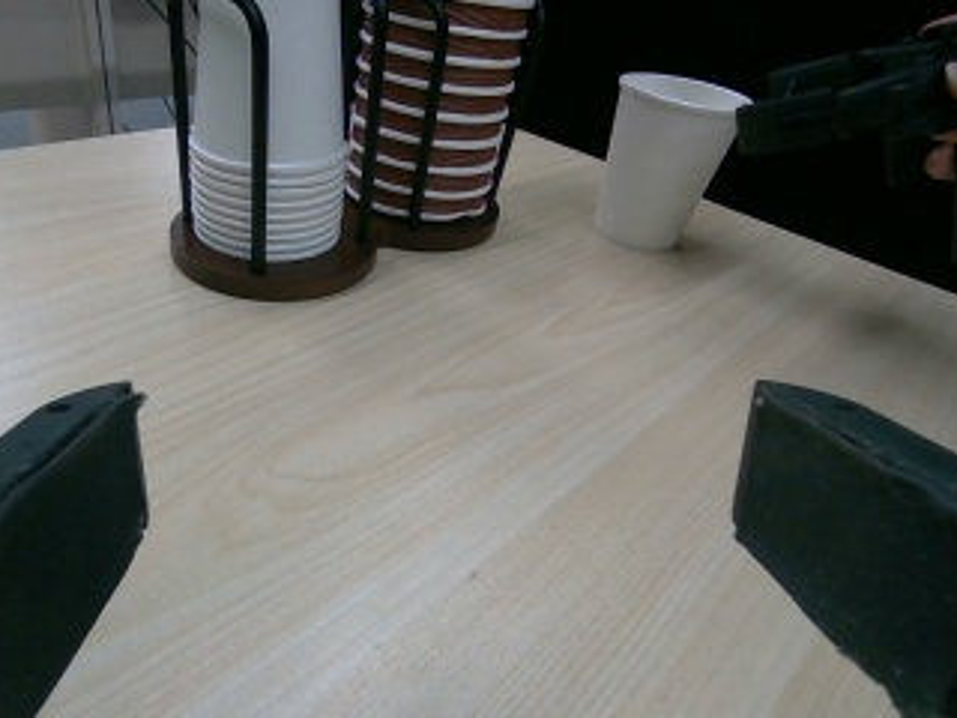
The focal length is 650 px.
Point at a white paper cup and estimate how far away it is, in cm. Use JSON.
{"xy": [665, 160], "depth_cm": 36.6}
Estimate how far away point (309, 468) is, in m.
0.22
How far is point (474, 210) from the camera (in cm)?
37.6
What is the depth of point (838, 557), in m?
0.07
